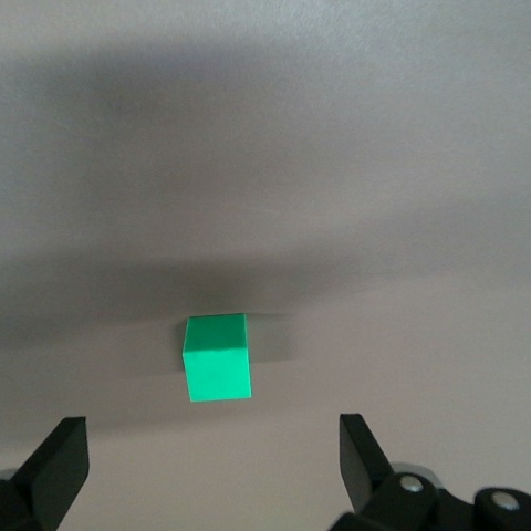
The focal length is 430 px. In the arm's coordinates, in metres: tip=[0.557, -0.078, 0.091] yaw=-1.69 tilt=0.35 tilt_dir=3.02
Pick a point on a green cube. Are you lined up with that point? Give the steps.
Green cube: at (216, 354)
Spot straight below the gripper: (222, 291)
Error right in the image ≈ -0.003 m
Error up in the image ≈ -0.019 m
Image right, in the arm's axes = (cos(yaw), sin(yaw)) = (cos(-1.69), sin(-1.69)) = (-0.119, -0.993)
Image up, in the arm's axes = (-sin(yaw), cos(yaw)) = (0.993, -0.119)
Move = error right × image right + error up × image up = -0.003 × (-0.119, -0.993) + (-0.019) × (0.993, -0.119) = (-0.019, 0.005) m
New position = tip + move = (0.557, -0.078) + (-0.019, 0.005) = (0.538, -0.073) m
Distance to move = √((-0.019)² + 0.005²) = 0.01965 m
Lined up (within 0.02 m)? 0.01965 < 0.02, so yes
